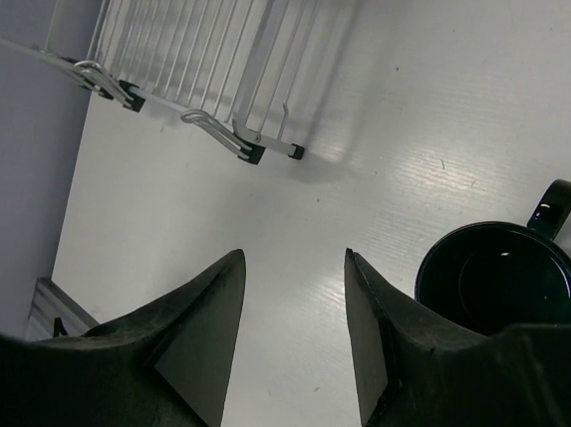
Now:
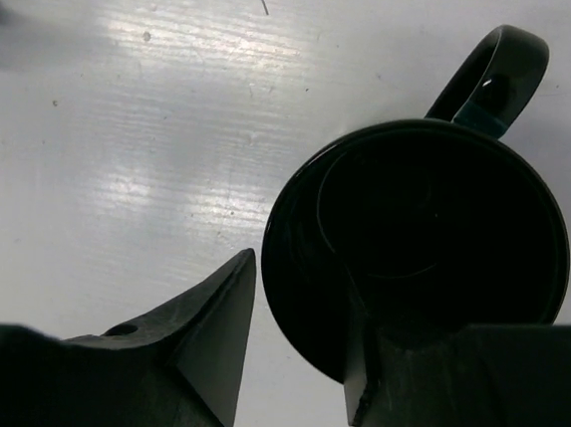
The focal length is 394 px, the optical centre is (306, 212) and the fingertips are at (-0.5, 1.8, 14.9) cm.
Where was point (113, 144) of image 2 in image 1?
[343, 226]
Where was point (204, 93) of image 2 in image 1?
[399, 206]
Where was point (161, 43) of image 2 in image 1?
[381, 177]
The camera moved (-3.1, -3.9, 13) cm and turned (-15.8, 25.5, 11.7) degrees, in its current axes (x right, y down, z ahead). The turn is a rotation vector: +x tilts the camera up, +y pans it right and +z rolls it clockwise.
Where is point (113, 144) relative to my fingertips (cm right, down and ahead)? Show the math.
In image 1: (343, 226)
Lens distortion: small, but the point shifts too little to triangulate reliably
Depth ≈ 20.7 cm
Right of the camera ≈ -10.3 cm
Down from the camera ≈ -3.6 cm
From the fingertips = (right, down, depth) − fingertips = (-10.3, -3.6, 20.7) − (-0.5, 1.8, 14.9) = (-9.8, -5.4, 5.8) cm
Between the fingers? no
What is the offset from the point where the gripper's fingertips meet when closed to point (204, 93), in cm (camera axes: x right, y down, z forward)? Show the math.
In image 1: (399, 206)
Lens distortion: small
Corrected for the turn = (399, 206) rotated by (15.8, -25.5, -11.7) degrees = (206, 92)
Disparity in x = 206 − 204 = 2 px, too small to triangulate
Depth ≈ 19.4 cm
Right of the camera = (x − centre x) × depth ÷ focal length = (204 − 306) × 19.4 ÷ 394 = -5.0 cm
Down from the camera = (y − centre y) × depth ÷ focal length = (93 − 212) × 19.4 ÷ 394 = -5.9 cm
From the fingertips = (right, down, depth) − fingertips = (-5.0, -5.9, 19.4) − (-0.5, 1.8, 14.9) = (-4.5, -7.7, 4.5) cm
Between the fingers? no
